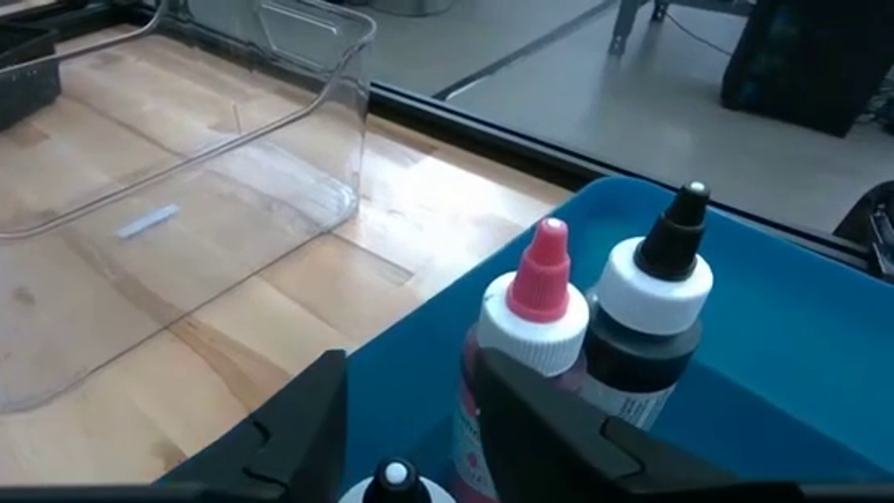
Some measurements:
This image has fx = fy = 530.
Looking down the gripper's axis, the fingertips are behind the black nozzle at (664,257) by four centimetres.
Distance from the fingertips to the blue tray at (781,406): twenty centimetres.
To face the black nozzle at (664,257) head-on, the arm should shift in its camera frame up.
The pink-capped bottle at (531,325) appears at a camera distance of thirteen centimetres.
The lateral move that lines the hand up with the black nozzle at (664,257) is seven centimetres to the right.
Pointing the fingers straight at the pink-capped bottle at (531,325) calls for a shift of three centimetres to the right and zero centimetres up.
